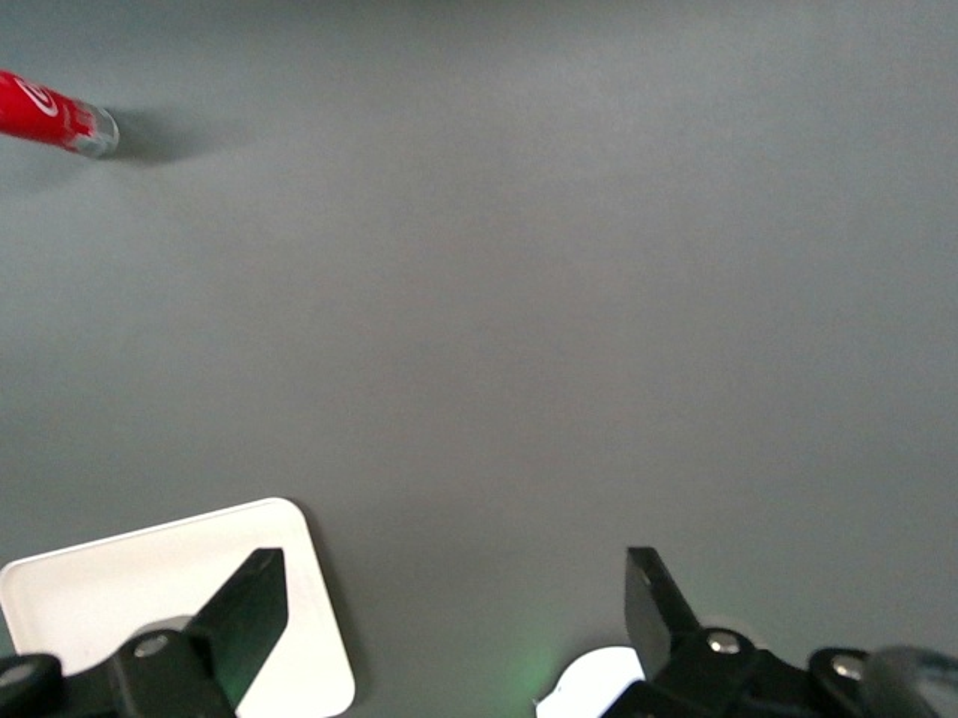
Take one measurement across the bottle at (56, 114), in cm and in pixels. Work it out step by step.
Physical size ≈ 4.7 cm
Endpoints: (49, 142), (62, 95)
Size in pixels = √((62 − 49)² + (142 − 95)²) = 49 px
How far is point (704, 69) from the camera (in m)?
0.572
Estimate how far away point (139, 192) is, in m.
0.602
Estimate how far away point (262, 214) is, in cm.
60.2
